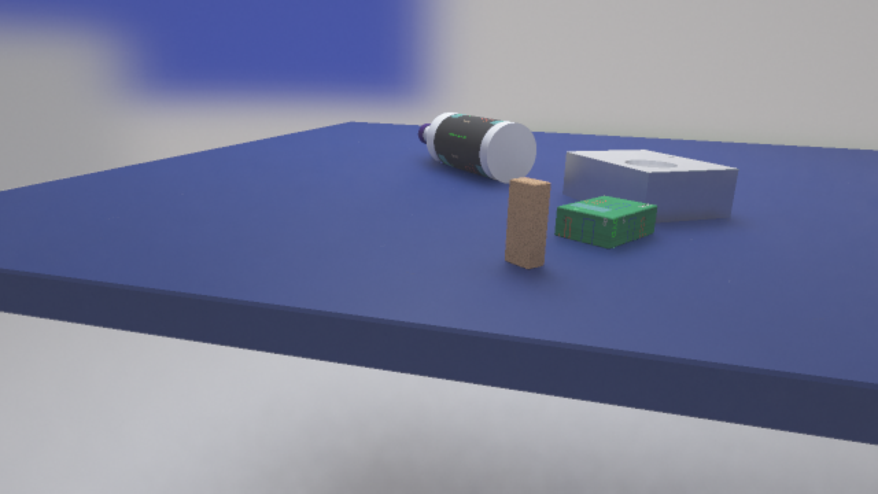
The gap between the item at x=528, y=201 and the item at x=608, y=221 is 0.069 metres.
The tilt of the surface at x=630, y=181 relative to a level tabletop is 90°.
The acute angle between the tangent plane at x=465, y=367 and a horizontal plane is 90°.
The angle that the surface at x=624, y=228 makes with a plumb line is 0°.
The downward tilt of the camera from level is 17°.
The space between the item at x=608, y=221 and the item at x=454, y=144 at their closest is 0.184 metres.
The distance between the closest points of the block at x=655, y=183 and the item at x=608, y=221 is 0.024 metres.
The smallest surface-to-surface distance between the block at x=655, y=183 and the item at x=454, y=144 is 0.073 metres.
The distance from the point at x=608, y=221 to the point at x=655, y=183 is 0.105 metres.
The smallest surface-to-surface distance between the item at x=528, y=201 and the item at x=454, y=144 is 0.271 metres.
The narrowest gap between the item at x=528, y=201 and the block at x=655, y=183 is 0.164 metres.
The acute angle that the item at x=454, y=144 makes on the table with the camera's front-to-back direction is 29°.
